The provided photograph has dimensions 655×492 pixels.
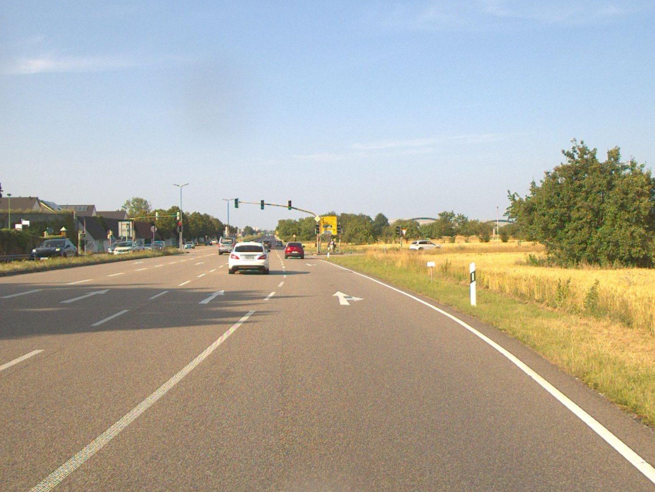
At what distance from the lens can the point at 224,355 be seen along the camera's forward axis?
988cm

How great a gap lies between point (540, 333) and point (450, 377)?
4.60m

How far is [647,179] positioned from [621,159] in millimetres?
1796

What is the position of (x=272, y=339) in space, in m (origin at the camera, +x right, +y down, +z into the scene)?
(-0.85, 1.39, 11.43)

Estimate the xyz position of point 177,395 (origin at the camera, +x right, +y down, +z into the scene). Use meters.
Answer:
(-1.48, 1.42, 7.28)

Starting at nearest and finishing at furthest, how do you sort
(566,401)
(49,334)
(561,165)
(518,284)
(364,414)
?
(364,414)
(566,401)
(49,334)
(518,284)
(561,165)

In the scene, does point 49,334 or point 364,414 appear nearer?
point 364,414

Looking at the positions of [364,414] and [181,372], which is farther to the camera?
[181,372]

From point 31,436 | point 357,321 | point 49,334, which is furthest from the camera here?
point 357,321

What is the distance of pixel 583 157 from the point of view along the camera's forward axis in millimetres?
33286

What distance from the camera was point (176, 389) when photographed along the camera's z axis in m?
7.57

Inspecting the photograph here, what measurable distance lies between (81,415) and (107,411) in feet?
0.75

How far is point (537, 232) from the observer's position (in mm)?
34008

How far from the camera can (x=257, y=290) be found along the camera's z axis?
22942 mm

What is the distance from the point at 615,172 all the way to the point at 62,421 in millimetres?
30684

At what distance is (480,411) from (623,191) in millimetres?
25626

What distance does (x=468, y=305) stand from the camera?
672 inches

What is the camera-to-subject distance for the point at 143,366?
9.00 metres

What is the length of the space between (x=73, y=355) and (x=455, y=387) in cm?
510

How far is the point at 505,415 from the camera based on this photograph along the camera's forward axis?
657 cm

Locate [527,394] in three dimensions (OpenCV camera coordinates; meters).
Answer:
(2.08, 1.47, 7.57)

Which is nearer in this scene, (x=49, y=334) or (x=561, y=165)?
(x=49, y=334)

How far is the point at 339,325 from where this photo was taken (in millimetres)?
13521
